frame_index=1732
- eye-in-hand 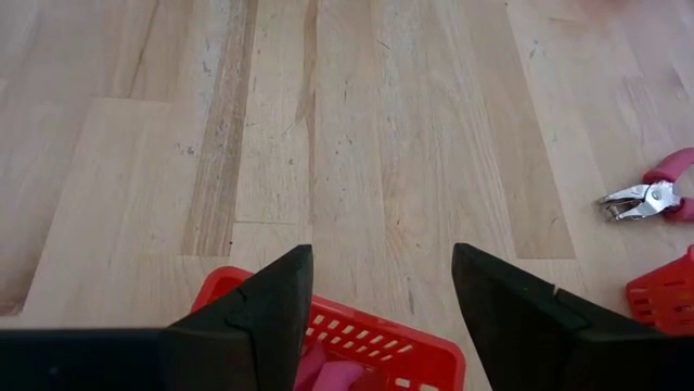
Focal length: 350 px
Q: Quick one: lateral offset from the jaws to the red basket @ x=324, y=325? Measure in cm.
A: Close to 2.1 cm left.
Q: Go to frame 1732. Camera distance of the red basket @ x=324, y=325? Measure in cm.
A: Looks like 16.0 cm.
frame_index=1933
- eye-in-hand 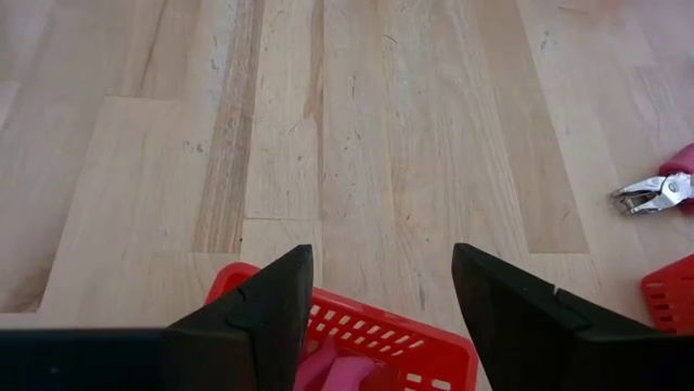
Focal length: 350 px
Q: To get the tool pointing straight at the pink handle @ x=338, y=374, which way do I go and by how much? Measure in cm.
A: That's 1.4 cm left and 6.2 cm down.
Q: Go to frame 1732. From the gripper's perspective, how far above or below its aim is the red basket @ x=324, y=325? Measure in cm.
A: Move 5.5 cm down.
